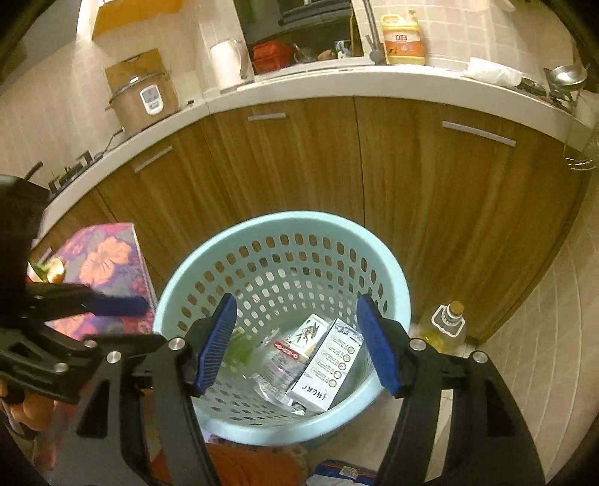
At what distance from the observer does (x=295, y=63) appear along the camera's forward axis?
0.94 m

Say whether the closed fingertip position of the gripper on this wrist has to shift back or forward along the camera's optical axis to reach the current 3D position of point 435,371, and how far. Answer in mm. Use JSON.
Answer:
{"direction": "back", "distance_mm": 70}

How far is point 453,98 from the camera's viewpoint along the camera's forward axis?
0.831ft

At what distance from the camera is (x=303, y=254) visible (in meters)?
0.34

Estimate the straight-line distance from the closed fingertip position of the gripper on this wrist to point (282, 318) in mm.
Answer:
296

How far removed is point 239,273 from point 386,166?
0.36 metres

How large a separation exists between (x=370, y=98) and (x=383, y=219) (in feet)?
0.97

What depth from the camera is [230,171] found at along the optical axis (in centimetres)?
81.8

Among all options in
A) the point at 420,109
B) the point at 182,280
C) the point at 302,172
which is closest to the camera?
the point at 182,280

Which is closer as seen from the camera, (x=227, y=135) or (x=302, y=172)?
(x=302, y=172)

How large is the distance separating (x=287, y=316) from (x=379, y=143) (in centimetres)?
38.4

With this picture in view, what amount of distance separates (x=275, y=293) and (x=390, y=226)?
0.34m

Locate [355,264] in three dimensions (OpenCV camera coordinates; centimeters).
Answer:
(7.0, 2.6, 27.8)

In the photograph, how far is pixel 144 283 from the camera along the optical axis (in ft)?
0.82

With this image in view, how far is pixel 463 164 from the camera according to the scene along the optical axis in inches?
12.89

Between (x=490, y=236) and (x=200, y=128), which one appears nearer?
(x=490, y=236)

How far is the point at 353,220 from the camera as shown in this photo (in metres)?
0.62

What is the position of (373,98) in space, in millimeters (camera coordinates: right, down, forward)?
(141, -271, 355)

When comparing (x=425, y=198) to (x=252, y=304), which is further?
(x=425, y=198)

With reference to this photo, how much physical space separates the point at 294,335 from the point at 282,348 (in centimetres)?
4.8

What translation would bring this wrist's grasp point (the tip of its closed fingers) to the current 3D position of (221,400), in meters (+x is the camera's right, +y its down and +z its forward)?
(-0.086, 0.135, 0.070)

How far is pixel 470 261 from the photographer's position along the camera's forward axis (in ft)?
1.45

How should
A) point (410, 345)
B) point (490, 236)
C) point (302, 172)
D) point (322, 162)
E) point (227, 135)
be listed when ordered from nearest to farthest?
point (410, 345) → point (490, 236) → point (322, 162) → point (302, 172) → point (227, 135)

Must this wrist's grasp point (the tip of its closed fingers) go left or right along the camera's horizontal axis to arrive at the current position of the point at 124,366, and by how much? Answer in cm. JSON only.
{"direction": "left", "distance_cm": 6.5}

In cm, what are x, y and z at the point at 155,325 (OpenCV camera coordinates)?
(-16.0, 9.2, 21.0)

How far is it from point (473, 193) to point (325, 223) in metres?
0.32

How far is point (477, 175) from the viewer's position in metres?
0.32
